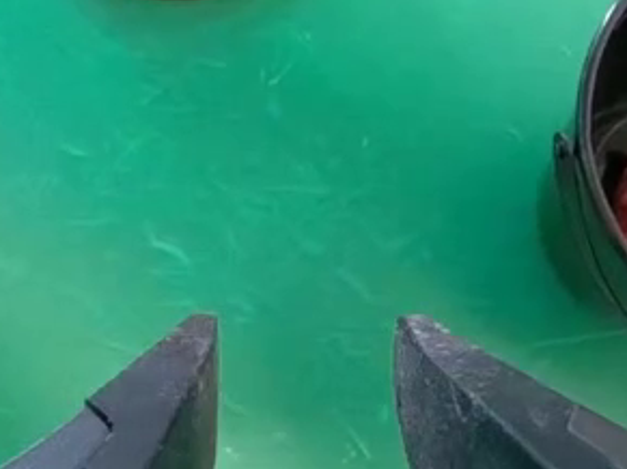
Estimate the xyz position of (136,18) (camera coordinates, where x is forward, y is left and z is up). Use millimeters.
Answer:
(353, 91, 111)

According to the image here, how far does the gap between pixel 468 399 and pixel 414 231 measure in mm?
248

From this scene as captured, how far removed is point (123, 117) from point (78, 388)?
13.3cm

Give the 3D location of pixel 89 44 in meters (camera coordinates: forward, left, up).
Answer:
(0.351, 0.116, 0.098)

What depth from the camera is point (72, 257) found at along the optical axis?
329mm

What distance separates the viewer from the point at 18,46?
354 mm

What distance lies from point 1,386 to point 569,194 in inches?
10.23

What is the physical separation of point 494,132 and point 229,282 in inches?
5.57

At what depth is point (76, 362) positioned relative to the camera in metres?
0.319

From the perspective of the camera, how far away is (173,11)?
0.352 m

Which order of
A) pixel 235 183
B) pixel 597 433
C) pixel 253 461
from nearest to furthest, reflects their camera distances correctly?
pixel 597 433 < pixel 253 461 < pixel 235 183

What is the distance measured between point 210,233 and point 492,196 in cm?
13.1

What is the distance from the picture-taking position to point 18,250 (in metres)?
0.331

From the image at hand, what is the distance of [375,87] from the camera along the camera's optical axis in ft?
1.113

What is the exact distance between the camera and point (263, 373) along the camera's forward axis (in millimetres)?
315

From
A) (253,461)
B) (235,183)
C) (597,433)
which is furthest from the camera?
(235,183)

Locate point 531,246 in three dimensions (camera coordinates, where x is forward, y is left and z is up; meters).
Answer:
(0.321, -0.096, -0.005)

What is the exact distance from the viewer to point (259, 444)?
12.17 inches

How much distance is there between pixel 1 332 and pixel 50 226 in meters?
0.056

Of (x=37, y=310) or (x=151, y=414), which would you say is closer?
(x=151, y=414)

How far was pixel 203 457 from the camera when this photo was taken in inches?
3.52

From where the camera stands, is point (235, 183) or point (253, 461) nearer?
point (253, 461)

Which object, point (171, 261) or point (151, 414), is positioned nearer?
point (151, 414)
